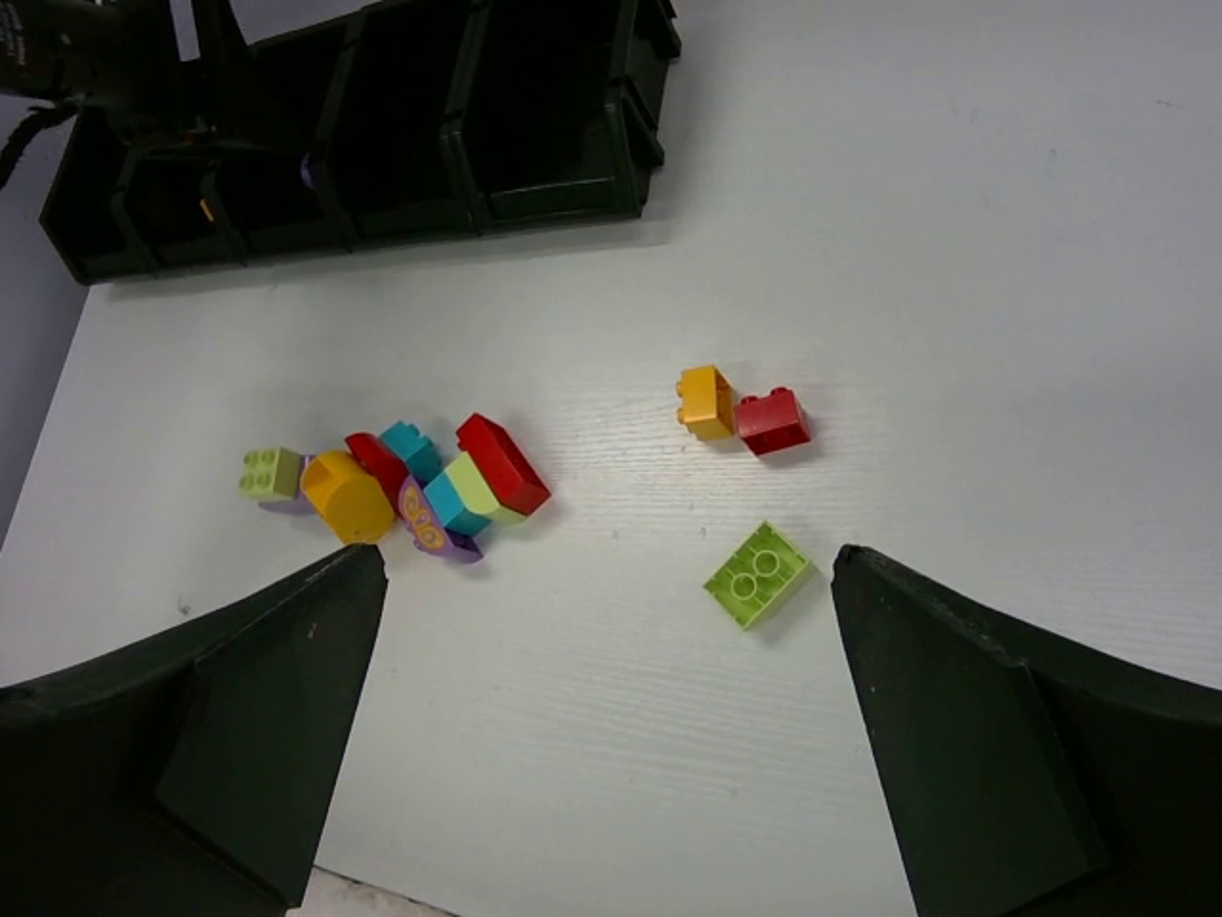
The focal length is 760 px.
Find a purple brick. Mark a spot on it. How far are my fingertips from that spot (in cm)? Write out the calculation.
Where the fingertips would meet: pixel (604, 561), depth ≈ 14.9 cm
Purple brick: pixel (440, 543), depth ≈ 45.0 cm
Ahead = object depth − fingertip depth = 45.0 − 14.9 = 30.1 cm
Right of the fingertips ≈ -9.8 cm
Down from the fingertips ≈ 3.2 cm
Distance = √(ahead² + right² + down²) = √(30.1² + (-9.8)² + 3.2²) = 31.8 cm
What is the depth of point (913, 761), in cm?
11.0
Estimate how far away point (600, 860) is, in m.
0.39
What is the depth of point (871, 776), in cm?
34.5
